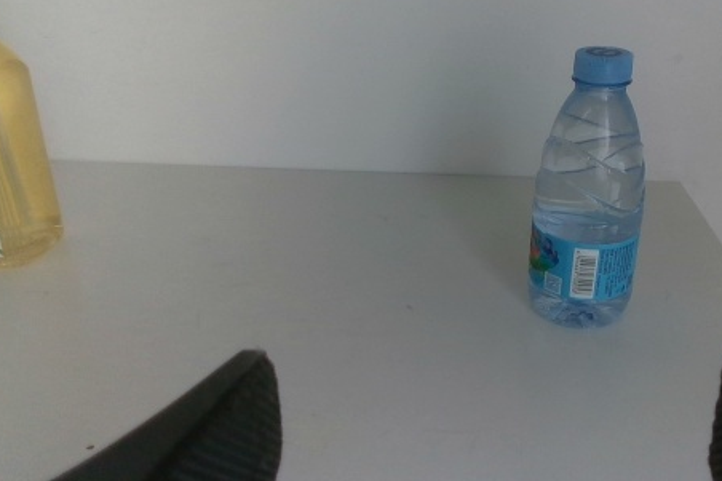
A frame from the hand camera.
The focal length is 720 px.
My fingers vs the colourful label @ [582, 272]: how far apart, left to right? Answer in millimetres. Digits only. Positive means right.
62
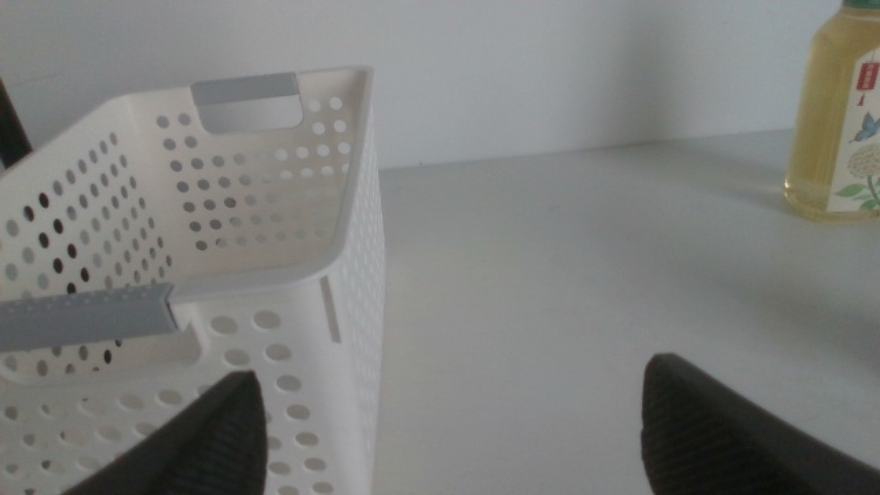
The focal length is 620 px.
My fingers vs the colourful label @ [857, 171]: how far apart, left to right? Answer in millimetres. Digits only. Count right as positive.
291
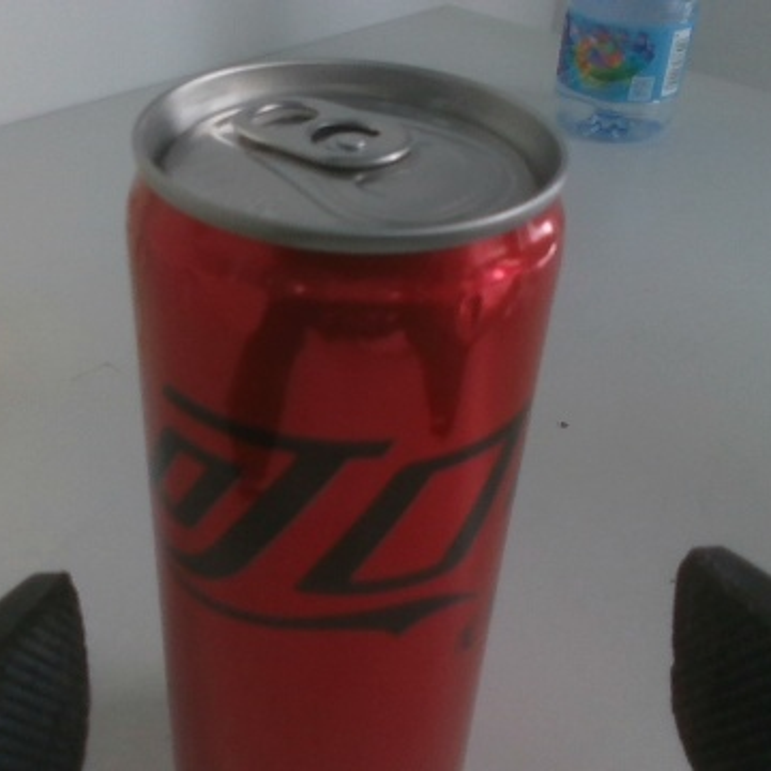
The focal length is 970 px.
My fingers vs the can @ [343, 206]: how far apart, left to right? Answer in millimetres. Digits only. Count right as positive.
-5
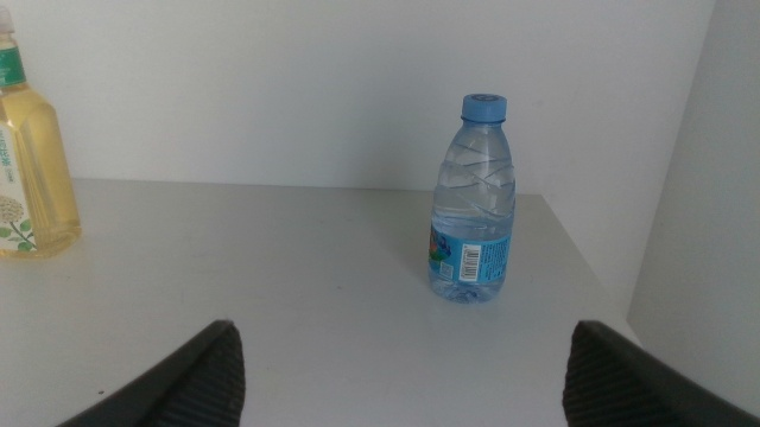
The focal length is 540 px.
My fingers vs the bottle @ [473, 197]: how far apart, left to right? Answer in millimetres. Digits only. Use signs: + is right.
63
